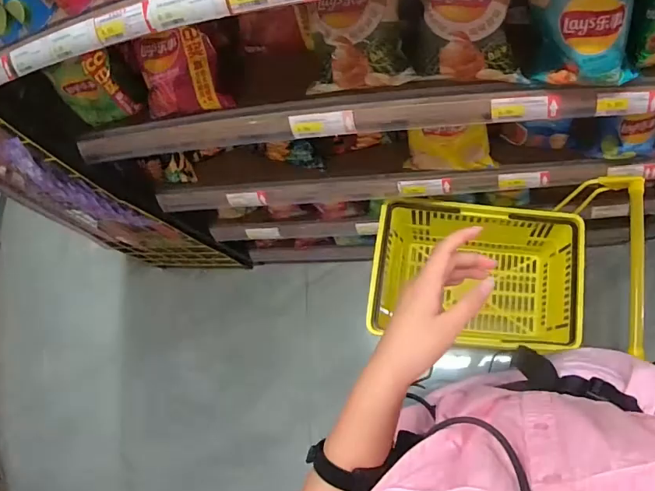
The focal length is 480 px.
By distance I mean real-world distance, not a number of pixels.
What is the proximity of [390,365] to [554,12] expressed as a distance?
0.413 metres

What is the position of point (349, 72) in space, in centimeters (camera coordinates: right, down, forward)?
(2.1, -21.5, 57.9)

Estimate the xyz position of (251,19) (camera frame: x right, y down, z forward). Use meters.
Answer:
(-0.129, -0.319, 0.647)

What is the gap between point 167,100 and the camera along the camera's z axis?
2.269ft

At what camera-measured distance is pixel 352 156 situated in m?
0.905

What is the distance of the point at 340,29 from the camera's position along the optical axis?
558mm

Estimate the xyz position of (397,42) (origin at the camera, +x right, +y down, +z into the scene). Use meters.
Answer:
(0.080, -0.255, 0.565)

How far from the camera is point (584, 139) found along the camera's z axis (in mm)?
755

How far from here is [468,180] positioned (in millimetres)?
862

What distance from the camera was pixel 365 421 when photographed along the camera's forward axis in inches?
14.92

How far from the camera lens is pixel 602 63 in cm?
47.2

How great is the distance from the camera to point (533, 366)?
0.490 meters

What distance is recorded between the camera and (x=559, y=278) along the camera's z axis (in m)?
0.948
